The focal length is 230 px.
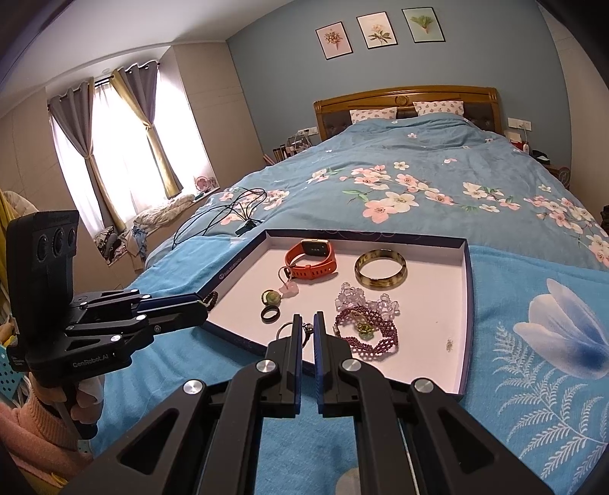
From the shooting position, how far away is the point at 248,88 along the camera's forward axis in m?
2.244

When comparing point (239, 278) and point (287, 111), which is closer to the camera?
point (239, 278)

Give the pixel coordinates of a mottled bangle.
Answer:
(381, 272)

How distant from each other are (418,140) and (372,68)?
1.090 metres

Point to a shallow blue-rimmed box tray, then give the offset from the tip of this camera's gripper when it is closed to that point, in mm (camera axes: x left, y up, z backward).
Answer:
(430, 305), offset (-123, -5, -77)

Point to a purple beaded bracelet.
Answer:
[369, 329]

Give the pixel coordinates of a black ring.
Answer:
(270, 315)

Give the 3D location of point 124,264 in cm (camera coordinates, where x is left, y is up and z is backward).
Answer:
(159.4, -0.6, -160.2)

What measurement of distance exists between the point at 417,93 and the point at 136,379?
7.686 feet

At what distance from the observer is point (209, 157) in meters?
2.204

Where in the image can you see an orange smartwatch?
[314, 261]

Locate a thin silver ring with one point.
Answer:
(284, 328)

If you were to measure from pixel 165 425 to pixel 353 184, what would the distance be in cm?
65.5

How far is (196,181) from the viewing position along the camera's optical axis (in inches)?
92.73

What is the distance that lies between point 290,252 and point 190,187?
2.566 m

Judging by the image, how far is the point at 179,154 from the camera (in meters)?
2.136

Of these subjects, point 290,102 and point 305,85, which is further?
point 290,102

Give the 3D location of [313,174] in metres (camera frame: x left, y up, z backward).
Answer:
(-0.031, 0.377, -0.940)

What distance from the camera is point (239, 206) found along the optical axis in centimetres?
95.6

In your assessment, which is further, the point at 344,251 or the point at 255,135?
the point at 255,135

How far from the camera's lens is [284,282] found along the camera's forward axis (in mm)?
274

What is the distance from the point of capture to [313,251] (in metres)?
0.322

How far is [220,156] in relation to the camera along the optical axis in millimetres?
2302
